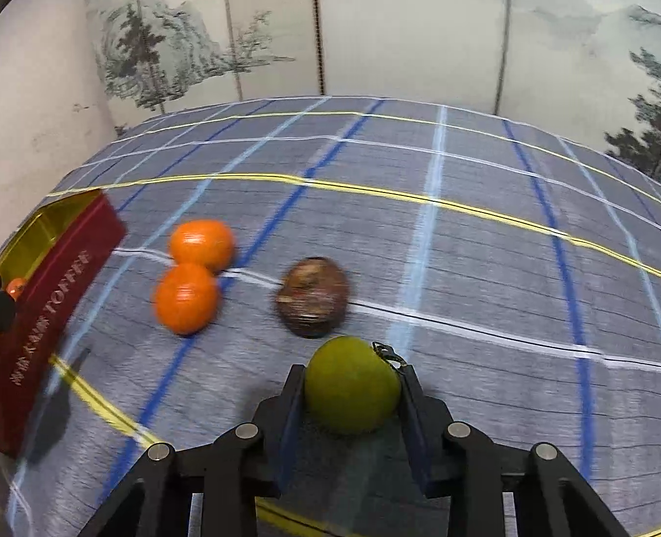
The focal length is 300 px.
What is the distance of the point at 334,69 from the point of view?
725 millimetres

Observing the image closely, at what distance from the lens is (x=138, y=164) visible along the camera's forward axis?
37.2 cm

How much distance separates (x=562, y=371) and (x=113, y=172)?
57.9cm

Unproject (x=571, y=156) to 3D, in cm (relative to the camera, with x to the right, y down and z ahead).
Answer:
(34.2, -17.3, 30.8)

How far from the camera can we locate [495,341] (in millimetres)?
130

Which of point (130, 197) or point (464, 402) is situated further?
point (130, 197)

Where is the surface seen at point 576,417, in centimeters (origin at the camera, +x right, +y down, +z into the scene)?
(11.7, 6.8, 9.3)

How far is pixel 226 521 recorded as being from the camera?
0.041m

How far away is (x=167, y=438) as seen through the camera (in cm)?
10.8

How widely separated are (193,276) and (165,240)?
101 mm

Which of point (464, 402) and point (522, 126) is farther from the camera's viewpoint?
point (522, 126)

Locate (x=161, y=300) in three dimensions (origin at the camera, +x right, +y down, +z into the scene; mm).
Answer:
(-87, 14, 136)

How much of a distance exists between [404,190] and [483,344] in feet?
0.466

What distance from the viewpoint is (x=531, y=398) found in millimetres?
106

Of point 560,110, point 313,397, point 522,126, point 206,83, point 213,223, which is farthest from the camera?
point 206,83

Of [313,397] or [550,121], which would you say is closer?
[313,397]

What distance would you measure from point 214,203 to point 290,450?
0.724 feet

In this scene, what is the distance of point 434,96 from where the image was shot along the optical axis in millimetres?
689

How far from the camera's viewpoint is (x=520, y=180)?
0.803 ft

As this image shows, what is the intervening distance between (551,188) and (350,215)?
21.4 centimetres

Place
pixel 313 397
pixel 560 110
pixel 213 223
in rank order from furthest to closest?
pixel 560 110 > pixel 213 223 > pixel 313 397

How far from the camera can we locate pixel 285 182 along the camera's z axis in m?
0.254

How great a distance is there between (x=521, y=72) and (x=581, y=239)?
0.655 m
